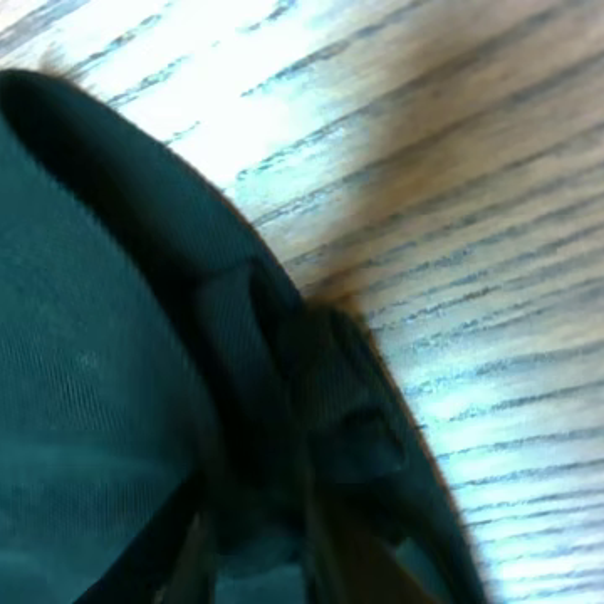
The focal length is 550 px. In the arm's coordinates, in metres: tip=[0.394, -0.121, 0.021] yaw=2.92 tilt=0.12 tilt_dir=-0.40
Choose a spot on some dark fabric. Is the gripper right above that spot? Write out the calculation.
Dark fabric: pixel (84, 386)
Spot straight below the gripper: (267, 433)
Offset right in the image ≈ -0.040 m
Offset up in the image ≈ 0.005 m
Image right, in the arm's axes = (cos(yaw), sin(yaw)) = (cos(2.92), sin(2.92)) = (-0.976, 0.220)
Image up, in the arm's axes = (-sin(yaw), cos(yaw)) = (-0.220, -0.976)
Move = offset right × image right + offset up × image up = -0.040 × (-0.976, 0.220) + 0.005 × (-0.220, -0.976) = (0.038, -0.014) m
Goal = tip + move = (0.394, -0.121) + (0.038, -0.014) = (0.432, -0.135) m
Length of the move = √(0.038² + (-0.014)²) = 0.040 m
Lined up (within 0.02 m)? 0.040 ≥ 0.02, so no
